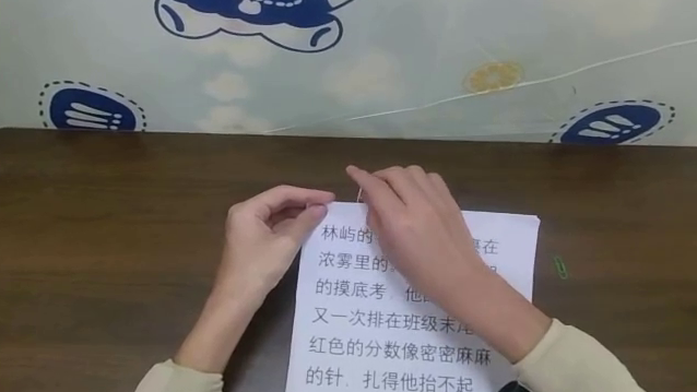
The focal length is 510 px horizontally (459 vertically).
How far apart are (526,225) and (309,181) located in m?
0.241

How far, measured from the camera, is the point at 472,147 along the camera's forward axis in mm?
676

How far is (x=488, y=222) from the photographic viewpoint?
474 mm

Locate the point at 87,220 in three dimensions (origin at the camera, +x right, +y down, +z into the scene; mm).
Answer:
(-281, 27, 564)

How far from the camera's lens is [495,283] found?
16.52 inches

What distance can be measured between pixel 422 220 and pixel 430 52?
20.4 cm

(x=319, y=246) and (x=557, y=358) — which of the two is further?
(x=319, y=246)

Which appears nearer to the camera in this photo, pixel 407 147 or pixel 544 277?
pixel 544 277

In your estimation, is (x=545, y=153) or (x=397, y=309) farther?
(x=545, y=153)

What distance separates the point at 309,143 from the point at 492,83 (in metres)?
0.241

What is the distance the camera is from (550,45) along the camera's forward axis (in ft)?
1.632

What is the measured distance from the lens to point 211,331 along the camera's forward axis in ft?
1.278

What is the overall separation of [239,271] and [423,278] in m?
0.143

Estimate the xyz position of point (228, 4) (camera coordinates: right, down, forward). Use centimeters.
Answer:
(-10.9, -19.2, 44.5)

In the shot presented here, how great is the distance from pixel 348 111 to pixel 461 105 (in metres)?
0.135

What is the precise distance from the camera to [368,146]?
663 mm

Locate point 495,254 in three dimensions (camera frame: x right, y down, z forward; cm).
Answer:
(13.3, 5.7, 47.5)

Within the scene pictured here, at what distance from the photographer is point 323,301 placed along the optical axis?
0.478m

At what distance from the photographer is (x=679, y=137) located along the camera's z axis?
0.668 metres

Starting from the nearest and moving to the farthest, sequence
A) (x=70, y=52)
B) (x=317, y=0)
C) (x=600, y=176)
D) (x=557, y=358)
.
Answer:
(x=557, y=358) → (x=317, y=0) → (x=70, y=52) → (x=600, y=176)

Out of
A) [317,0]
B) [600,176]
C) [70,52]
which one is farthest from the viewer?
[600,176]

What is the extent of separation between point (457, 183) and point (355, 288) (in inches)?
9.02

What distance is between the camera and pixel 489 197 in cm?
62.1
